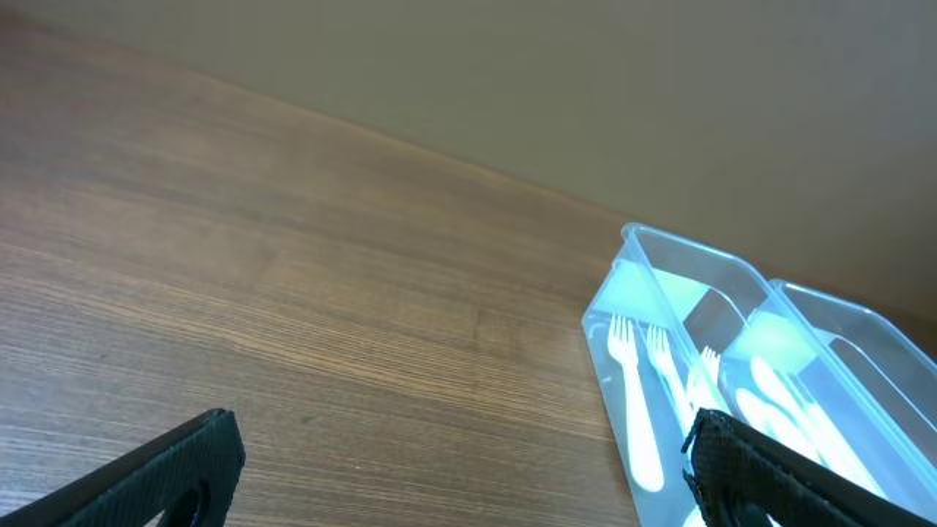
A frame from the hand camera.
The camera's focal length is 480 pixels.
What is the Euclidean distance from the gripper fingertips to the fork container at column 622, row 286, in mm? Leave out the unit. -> 316
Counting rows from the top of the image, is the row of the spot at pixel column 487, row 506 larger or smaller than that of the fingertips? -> larger
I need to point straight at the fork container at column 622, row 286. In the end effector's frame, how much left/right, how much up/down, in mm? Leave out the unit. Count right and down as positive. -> 124, 113
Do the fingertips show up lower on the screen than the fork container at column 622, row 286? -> yes
